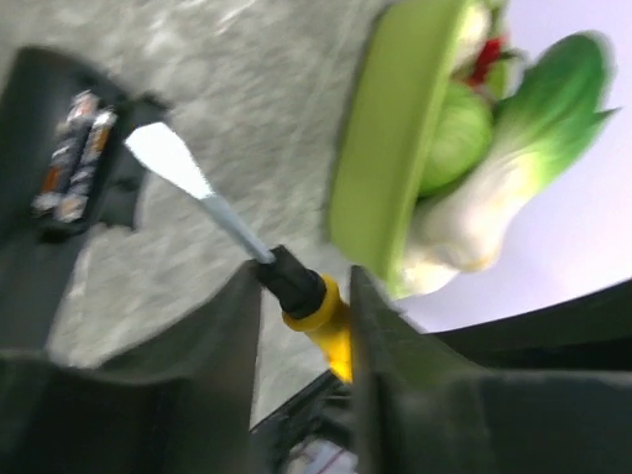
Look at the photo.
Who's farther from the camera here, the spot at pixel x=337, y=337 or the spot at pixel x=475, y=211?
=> the spot at pixel x=475, y=211
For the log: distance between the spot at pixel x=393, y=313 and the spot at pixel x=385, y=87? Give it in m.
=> 0.306 meters
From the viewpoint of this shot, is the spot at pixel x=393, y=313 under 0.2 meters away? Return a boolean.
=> true
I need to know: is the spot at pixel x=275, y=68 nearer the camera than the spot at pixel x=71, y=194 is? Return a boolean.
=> false
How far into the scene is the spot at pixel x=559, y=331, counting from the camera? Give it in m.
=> 0.150 meters
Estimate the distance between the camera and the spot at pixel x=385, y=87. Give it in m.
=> 0.375 meters
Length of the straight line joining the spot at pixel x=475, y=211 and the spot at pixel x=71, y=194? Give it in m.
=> 0.268 meters
